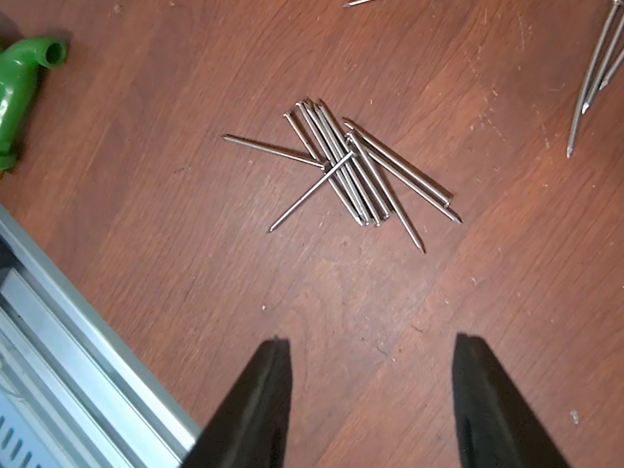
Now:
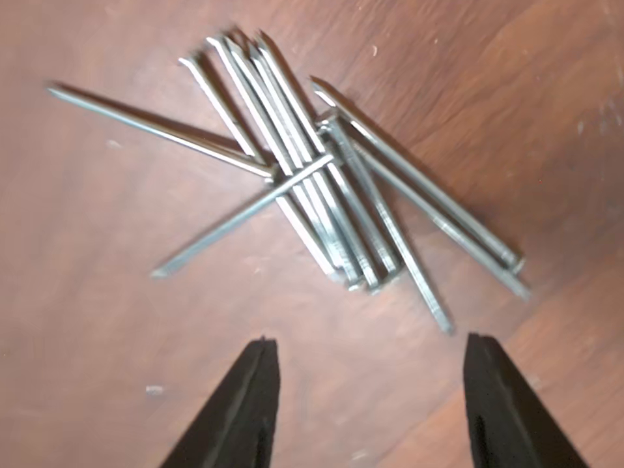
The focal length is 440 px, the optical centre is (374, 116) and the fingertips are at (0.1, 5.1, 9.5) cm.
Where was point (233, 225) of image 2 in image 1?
[306, 198]
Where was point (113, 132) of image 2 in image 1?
[250, 156]
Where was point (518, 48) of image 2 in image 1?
[436, 92]
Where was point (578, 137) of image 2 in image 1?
[472, 132]
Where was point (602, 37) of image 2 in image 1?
[474, 83]
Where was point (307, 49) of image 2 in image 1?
[340, 104]
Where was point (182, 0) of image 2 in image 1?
[284, 89]
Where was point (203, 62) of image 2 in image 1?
[293, 115]
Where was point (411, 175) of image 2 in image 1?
[392, 160]
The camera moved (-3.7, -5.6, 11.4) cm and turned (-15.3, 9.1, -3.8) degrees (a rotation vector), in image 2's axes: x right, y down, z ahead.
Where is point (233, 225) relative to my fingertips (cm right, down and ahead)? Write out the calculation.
Same point in image 1: (306, 198)
Lens distortion: small
With the camera's turn undone = (306, 198) rotated by (15.3, -9.1, 3.8) degrees = (231, 73)
Parallax in y = 73 - 225 = -152 px
Pixels from centre = 73 - 116 = -43 px
Depth = (focal length * move down - pixels from centre * move ahead) / parallax = (440 * (-5.6) - (-43) * 11.4) / (-152) = (-2464 - (-490.2)) / (-152) = -1973.8 / (-152) = 13.0 cm
Right of the camera: about -4.2 cm
Down from the camera: about 3.0 cm
From the fingertips = (right, down, depth) - fingertips = (-4.2, 3.0, 13.0) - (0.1, 5.1, 9.5) = (-4.3, -2.1, 3.5) cm
Between the fingers? no
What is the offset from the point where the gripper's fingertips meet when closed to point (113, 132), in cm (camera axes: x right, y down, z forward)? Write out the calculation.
Same point in image 1: (250, 156)
Lens distortion: small
With the camera's turn undone = (250, 156) rotated by (15.3, -9.1, 3.8) degrees = (169, 25)
Parallax in y = 25 - 132 = -107 px
Pixels from centre = 25 - 116 = -91 px
Depth = (focal length * move down - pixels from centre * move ahead) / parallax = (440 * (-5.6) - (-91) * 11.4) / (-107) = (-2464 - (-1037.4)) / (-107) = -1426.6 / (-107) = 13.3 cm
Right of the camera = (x - centre x) * depth / focal length = (113 - 374) * 13.3 / 440 = -7.9 cm
Down from the camera = (y - centre y) * depth / focal length = (132 - 116) * 13.3 / 440 = 0.5 cm
From the fingertips = (right, down, depth) - fingertips = (-7.9, 0.5, 13.3) - (0.1, 5.1, 9.5) = (-8.0, -4.6, 3.8) cm
Between the fingers? no
